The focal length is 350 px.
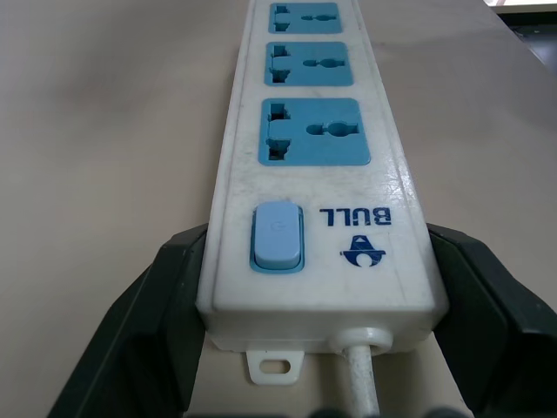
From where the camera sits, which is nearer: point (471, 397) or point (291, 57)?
point (471, 397)

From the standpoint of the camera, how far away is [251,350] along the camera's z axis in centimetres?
9.3

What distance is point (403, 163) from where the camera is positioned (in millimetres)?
100

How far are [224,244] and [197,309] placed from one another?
16 mm

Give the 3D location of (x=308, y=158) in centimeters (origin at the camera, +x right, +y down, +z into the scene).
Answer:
(0.9, -1.5, 10.0)

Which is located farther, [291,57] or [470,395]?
[291,57]

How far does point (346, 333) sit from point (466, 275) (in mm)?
29

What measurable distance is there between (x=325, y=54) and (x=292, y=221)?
0.275ft

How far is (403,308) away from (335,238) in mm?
22

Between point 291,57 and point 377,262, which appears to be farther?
point 291,57

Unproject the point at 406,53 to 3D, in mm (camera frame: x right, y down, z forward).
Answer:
(73, -90, 194)

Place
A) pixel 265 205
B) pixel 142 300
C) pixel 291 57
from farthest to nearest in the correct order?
pixel 291 57 → pixel 265 205 → pixel 142 300

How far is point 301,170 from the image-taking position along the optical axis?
0.097 metres

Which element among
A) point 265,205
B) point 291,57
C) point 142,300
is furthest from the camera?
point 291,57

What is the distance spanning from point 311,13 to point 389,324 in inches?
5.63

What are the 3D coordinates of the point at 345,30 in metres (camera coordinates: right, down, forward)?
(0.029, -0.079, 0.148)

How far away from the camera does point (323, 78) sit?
0.412 ft

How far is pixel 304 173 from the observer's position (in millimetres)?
96

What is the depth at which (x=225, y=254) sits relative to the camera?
0.265 feet

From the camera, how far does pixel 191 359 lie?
75 millimetres

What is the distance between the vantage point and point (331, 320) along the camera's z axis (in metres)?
0.077

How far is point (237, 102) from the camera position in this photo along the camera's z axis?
0.120 m

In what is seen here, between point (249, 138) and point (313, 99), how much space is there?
0.092 feet
